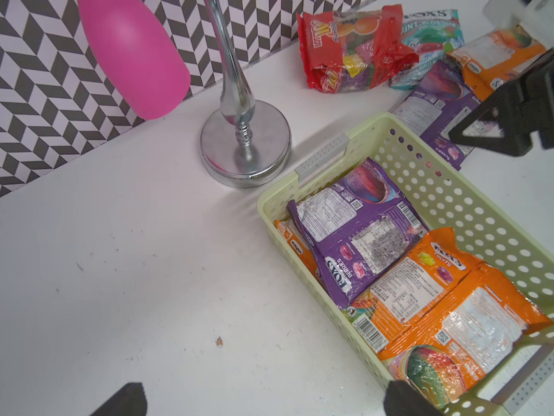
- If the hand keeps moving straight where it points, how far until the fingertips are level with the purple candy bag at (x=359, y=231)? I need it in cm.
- 22.5 cm
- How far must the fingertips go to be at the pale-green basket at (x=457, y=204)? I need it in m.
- 0.334 m
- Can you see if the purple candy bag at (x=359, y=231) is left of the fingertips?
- nope
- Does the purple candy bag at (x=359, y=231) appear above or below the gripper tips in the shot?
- above
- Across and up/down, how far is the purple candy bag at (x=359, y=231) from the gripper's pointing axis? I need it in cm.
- right by 13.1 cm; down by 4.1 cm
